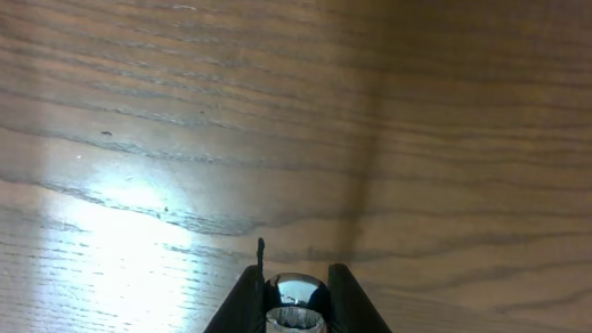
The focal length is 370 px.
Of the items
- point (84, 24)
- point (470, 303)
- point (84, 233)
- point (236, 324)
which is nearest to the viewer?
point (236, 324)

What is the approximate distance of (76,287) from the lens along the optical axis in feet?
0.642

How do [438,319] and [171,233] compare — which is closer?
[171,233]

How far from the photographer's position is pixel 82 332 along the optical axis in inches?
8.00

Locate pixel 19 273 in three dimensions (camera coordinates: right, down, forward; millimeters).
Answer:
(-145, 56, 192)

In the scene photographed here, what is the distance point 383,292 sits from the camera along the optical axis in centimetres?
20.5

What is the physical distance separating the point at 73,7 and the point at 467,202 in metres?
0.209

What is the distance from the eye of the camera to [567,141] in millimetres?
185

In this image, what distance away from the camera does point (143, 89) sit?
169 mm

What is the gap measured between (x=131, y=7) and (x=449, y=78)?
5.84 inches

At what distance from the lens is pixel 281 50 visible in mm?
167

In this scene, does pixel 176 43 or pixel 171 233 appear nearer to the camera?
pixel 176 43

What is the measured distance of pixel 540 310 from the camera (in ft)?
0.698

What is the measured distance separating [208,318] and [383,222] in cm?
10.9

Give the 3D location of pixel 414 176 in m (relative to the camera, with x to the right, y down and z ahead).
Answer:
(0.060, 0.005, 0.187)

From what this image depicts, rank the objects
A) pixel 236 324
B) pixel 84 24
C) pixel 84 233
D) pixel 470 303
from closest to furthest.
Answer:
pixel 236 324
pixel 84 24
pixel 84 233
pixel 470 303

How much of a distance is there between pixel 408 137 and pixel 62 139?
16.7cm

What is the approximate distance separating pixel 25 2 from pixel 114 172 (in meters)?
0.083

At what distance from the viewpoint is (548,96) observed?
17.9cm

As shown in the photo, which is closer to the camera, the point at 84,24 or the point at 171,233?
the point at 84,24

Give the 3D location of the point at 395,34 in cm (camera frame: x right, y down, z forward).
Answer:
(4.5, -6.0, 16.8)

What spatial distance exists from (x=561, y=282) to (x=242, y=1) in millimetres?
225

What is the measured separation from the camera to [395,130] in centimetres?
18.0
